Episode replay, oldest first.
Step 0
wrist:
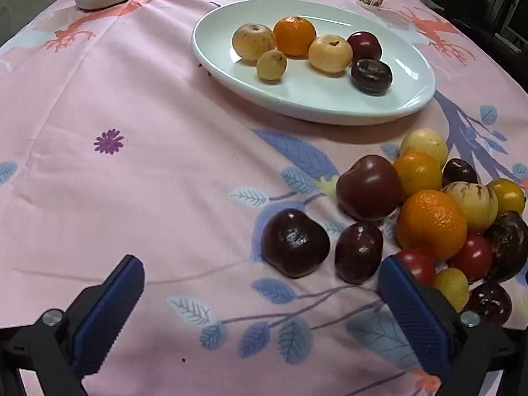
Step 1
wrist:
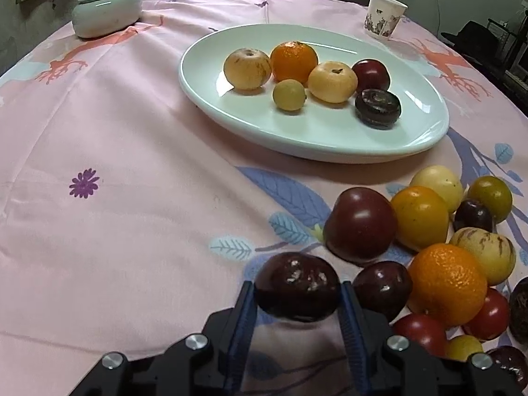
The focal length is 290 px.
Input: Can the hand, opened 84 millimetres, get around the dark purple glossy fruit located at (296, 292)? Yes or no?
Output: Yes
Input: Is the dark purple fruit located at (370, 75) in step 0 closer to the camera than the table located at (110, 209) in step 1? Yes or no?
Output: No
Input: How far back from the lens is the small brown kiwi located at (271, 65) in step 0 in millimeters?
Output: 245
